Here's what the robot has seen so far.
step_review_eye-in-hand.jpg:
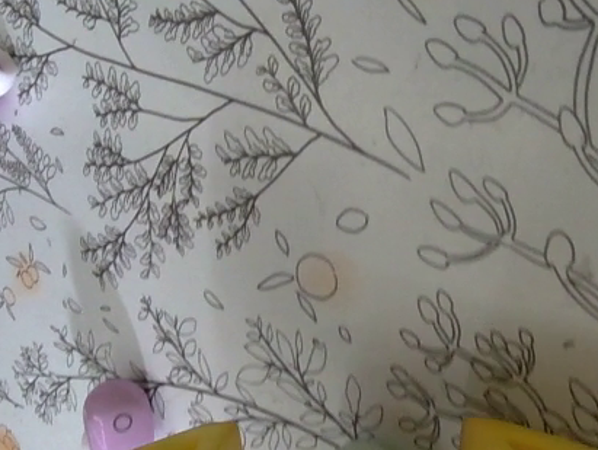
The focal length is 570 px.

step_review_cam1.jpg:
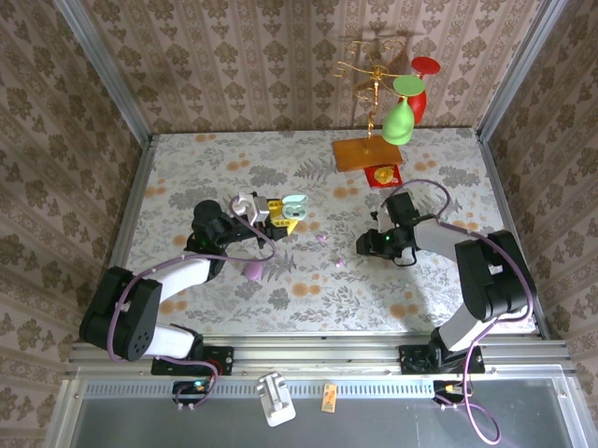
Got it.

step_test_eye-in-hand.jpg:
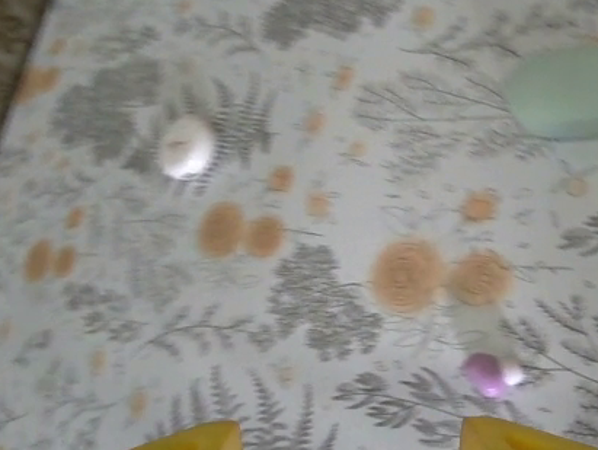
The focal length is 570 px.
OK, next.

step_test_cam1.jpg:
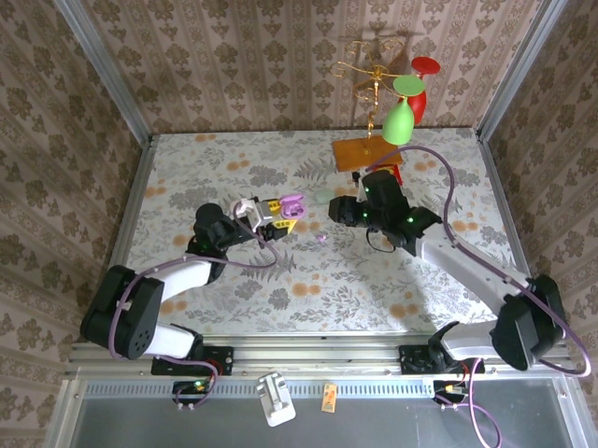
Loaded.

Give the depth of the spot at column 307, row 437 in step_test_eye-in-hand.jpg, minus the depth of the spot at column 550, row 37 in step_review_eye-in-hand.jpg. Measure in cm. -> 23.8 cm
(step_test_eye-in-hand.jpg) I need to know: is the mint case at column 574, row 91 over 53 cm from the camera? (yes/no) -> no
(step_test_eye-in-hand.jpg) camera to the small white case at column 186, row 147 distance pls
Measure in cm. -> 41.5 cm
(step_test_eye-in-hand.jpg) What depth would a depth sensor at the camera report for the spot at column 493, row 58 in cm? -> 31.2 cm
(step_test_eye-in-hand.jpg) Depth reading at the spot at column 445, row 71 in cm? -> 32.9 cm
